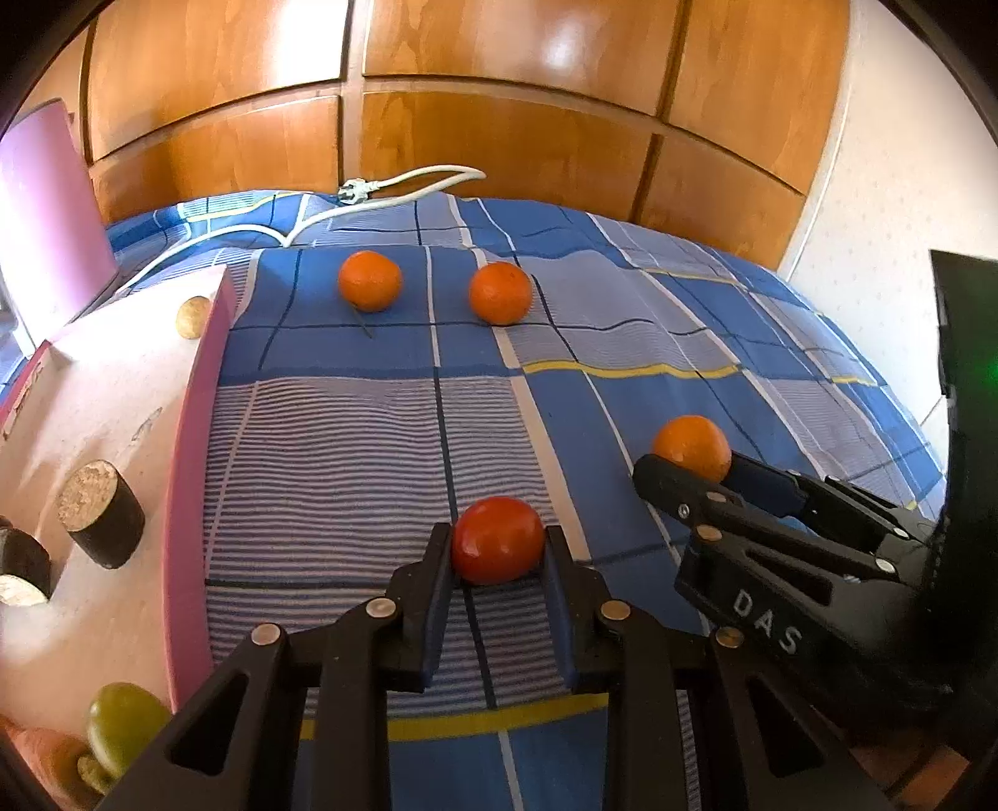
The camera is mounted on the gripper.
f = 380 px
Check whether the small red-orange fruit at (497, 540) measures more than 6 cm from side to side.
Answer:
No
Which is nearest the camera out of the wooden panels at (499, 125) and the small red-orange fruit at (497, 540)? Reply in plain English.
Answer:
Going with the small red-orange fruit.
How far away does the blue checked bedspread at (349, 449) sit from the point where this was shot? (in cm) Reply in plain English.
Answer:
Approximately 14.9 cm.
